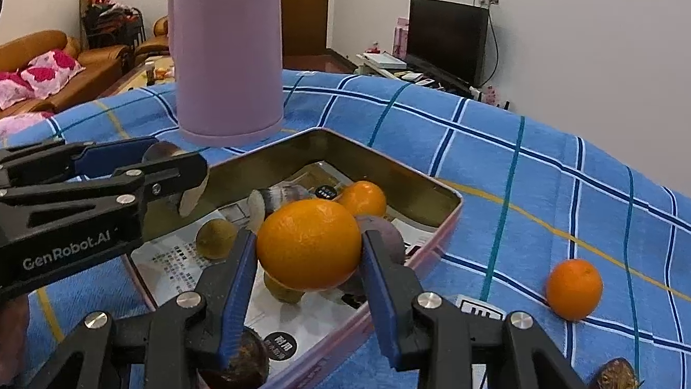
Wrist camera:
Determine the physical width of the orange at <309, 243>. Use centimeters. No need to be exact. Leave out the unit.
4

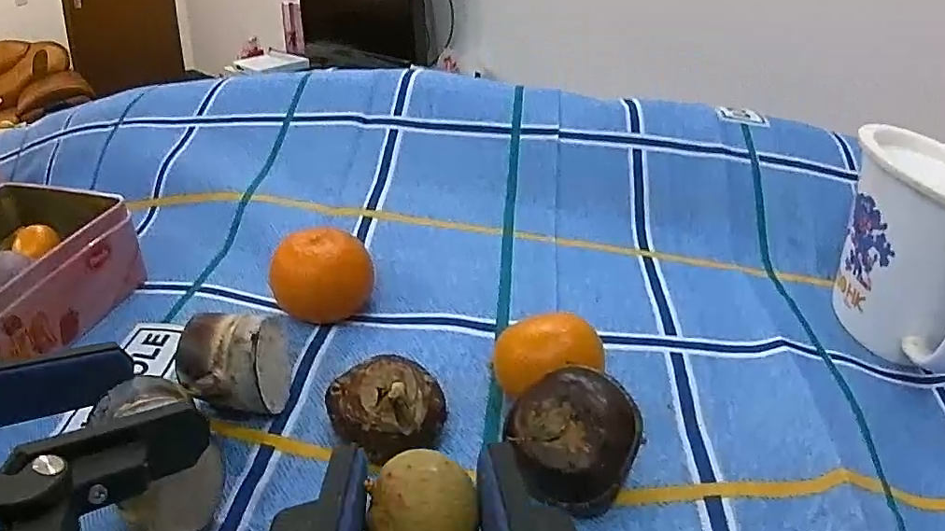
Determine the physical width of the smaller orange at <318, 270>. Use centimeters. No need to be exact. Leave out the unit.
5

